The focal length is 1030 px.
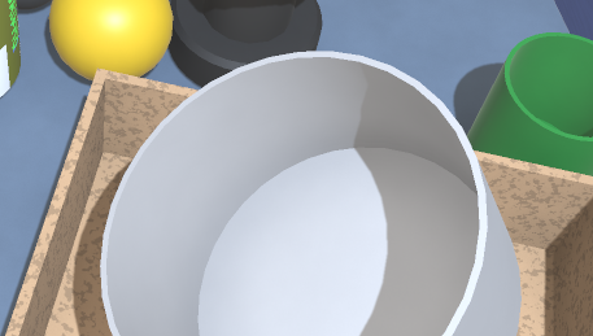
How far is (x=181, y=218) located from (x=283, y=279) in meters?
0.06

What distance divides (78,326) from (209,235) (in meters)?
0.10

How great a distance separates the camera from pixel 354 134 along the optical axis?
1.714 ft

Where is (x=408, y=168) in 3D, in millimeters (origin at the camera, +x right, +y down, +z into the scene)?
(55, 0, 522)

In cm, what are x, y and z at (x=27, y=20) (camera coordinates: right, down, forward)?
(-18.4, -10.2, 69.6)

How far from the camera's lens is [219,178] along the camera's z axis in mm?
521

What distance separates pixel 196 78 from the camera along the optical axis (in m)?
0.68

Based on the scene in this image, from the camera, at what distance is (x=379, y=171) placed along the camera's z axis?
52.6cm

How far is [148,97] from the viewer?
592 mm

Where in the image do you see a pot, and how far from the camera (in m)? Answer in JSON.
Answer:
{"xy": [312, 267], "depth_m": 0.518}

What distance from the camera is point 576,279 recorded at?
60.3 cm

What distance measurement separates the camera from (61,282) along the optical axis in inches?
23.00

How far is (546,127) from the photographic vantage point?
60.8cm
